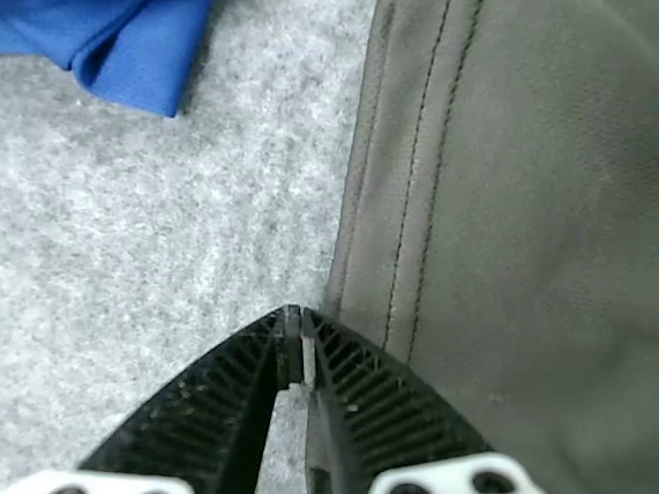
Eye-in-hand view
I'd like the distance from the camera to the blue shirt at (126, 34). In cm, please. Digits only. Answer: 11.9
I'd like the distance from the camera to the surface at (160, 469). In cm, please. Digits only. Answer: 8.0
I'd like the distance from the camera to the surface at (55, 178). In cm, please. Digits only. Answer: 13.0
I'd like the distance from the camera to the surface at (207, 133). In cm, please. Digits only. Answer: 12.9
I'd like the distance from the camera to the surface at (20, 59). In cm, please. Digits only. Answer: 12.8
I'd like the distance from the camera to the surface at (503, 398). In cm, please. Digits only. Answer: 12.5
